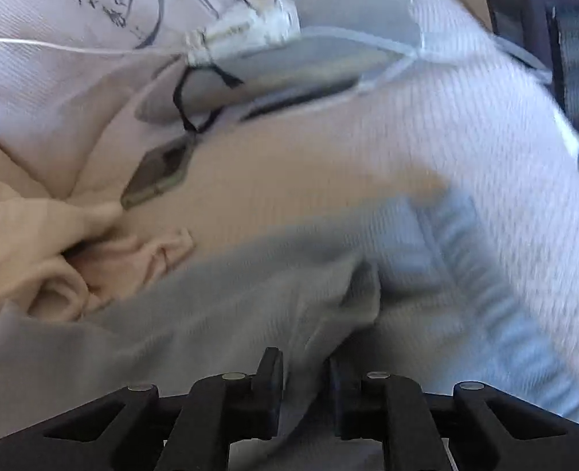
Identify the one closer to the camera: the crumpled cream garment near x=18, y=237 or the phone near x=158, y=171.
the crumpled cream garment
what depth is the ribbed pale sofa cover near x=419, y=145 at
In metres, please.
~0.280 meters
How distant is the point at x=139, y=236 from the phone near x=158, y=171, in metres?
~0.135 meters
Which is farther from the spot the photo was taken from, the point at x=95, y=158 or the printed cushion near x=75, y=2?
the printed cushion near x=75, y=2
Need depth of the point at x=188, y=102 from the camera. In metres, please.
~0.514 meters
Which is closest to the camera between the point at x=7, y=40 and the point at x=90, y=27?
the point at x=7, y=40
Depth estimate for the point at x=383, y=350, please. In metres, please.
~0.157 meters
